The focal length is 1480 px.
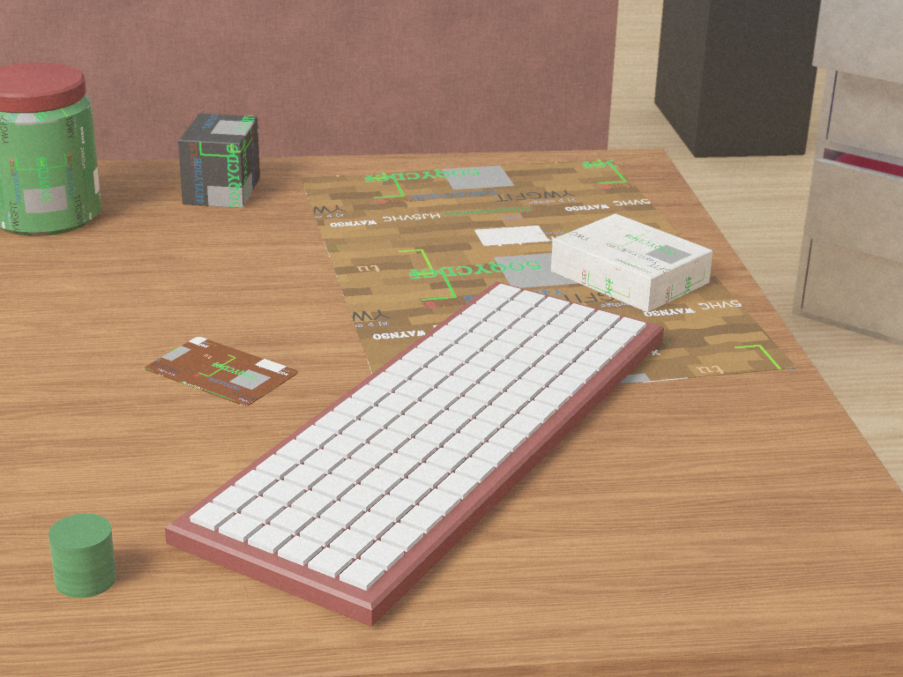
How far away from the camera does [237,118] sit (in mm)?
1218

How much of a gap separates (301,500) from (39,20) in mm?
860

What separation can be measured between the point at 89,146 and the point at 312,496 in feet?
1.492

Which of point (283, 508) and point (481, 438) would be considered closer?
point (283, 508)

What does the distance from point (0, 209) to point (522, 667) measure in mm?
618

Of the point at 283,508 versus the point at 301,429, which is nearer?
the point at 283,508

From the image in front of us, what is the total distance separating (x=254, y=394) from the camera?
926mm

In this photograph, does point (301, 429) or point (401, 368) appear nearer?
point (301, 429)

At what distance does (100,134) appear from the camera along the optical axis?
153.7cm

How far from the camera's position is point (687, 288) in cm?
106.6

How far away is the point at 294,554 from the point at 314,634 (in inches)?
1.84

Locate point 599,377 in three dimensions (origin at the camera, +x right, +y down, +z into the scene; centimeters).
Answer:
(9.3, 2.5, 92.6)

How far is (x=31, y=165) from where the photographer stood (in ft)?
3.616

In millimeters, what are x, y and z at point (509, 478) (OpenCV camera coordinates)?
(32, 78, 827)

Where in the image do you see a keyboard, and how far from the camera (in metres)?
[415,451], 0.839 metres

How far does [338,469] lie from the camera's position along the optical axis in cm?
82.1

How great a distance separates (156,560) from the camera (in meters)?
0.772

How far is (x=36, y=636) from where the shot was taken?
715mm

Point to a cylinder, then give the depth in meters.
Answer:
(82,555), 0.731 meters
